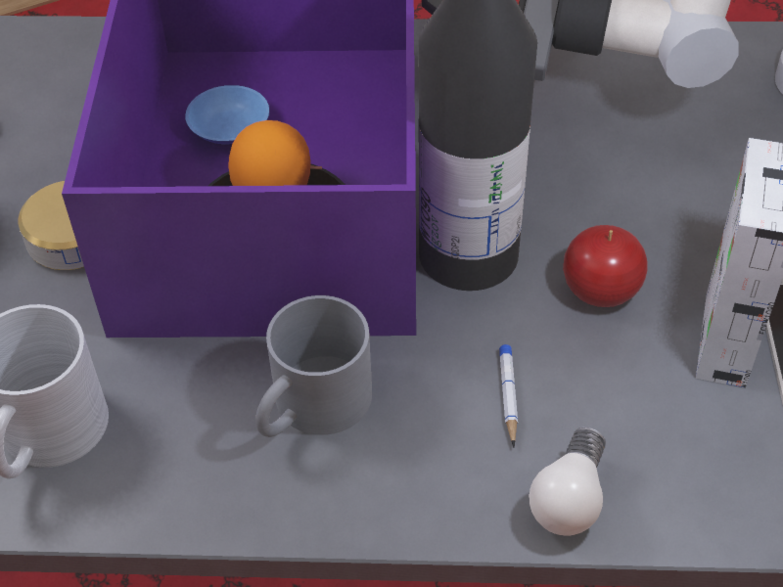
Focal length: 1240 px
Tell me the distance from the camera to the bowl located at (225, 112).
Estimated at 121.0 centimetres.
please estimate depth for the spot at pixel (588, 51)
105.6 centimetres.
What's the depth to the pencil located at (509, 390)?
That's 98.4 centimetres.
